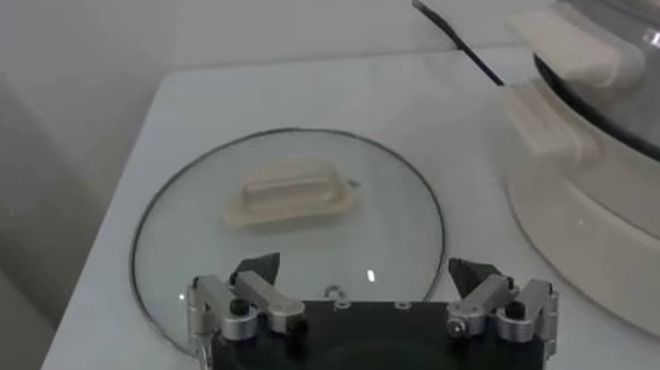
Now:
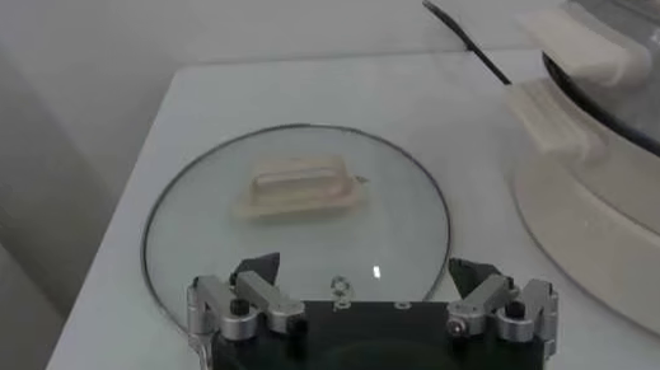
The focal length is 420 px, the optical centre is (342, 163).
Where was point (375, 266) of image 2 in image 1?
[369, 270]
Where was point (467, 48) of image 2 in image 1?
[456, 47]
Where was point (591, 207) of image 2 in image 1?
[586, 209]
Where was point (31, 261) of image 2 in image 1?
[20, 271]
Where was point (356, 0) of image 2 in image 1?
[345, 1]
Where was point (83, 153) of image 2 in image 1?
[70, 160]
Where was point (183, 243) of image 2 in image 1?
[173, 254]
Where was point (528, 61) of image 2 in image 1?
[519, 59]
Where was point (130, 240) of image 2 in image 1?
[118, 252]
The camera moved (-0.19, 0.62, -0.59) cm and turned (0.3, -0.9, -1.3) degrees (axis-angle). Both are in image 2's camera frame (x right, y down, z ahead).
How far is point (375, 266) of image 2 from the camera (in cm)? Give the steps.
In image 1: (369, 270)
Lens distortion: small
Corrected for the turn = (369, 270) rotated by (-0.3, 0.9, 1.3) degrees = (373, 273)
Parallax in y = 273 - 266 = 7 px, too small to triangulate
Depth ≈ 34.4 cm
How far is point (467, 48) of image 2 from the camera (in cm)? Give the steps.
In image 1: (456, 47)
Lens distortion: small
Corrected for the turn = (456, 47) rotated by (-0.3, 0.9, 1.3) degrees = (466, 52)
Parallax in y = 52 - 48 = 4 px, too small to triangulate
Depth ≈ 64.2 cm
